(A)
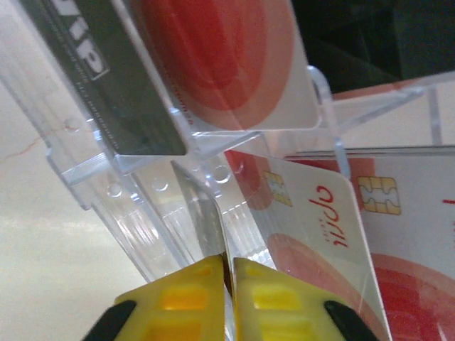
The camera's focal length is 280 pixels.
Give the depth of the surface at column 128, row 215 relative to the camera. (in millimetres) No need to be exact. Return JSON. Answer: {"result_mm": 149}
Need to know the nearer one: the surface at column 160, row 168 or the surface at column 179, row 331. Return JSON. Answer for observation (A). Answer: {"result": "surface at column 179, row 331"}
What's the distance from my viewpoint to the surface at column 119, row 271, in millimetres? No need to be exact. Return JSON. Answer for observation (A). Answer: {"result_mm": 158}
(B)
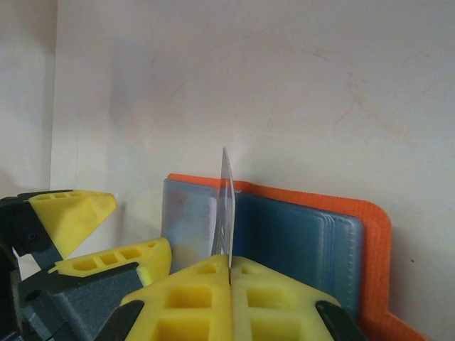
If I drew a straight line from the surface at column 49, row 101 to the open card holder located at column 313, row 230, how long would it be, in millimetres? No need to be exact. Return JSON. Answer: {"result_mm": 651}
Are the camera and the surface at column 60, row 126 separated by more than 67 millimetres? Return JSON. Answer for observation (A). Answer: {"result": true}
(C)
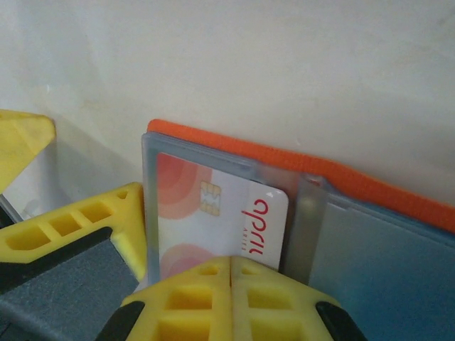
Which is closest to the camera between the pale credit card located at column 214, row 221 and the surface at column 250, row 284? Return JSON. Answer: {"result": "surface at column 250, row 284"}
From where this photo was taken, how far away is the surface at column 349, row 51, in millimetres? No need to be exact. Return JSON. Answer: {"result_mm": 65}
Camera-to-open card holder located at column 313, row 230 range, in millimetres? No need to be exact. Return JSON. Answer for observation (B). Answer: {"result_mm": 96}
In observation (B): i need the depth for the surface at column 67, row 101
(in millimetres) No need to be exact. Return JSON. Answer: {"result_mm": 449}
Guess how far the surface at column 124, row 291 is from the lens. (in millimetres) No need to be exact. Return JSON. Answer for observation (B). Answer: {"result_mm": 134}
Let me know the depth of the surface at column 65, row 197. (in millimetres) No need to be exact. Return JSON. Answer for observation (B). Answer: {"result_mm": 228}
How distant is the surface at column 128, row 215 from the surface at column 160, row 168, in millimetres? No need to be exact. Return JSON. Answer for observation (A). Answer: {"result_mm": 31}
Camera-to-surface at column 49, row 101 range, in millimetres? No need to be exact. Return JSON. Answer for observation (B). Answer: {"result_mm": 582}
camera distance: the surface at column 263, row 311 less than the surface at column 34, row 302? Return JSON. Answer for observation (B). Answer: {"result": true}
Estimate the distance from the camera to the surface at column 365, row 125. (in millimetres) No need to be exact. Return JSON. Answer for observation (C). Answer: {"result_mm": 67}
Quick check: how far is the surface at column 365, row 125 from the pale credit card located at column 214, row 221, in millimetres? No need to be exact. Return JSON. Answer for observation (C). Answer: {"result_mm": 55}
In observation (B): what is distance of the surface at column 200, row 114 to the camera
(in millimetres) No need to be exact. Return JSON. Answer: {"result_mm": 169}
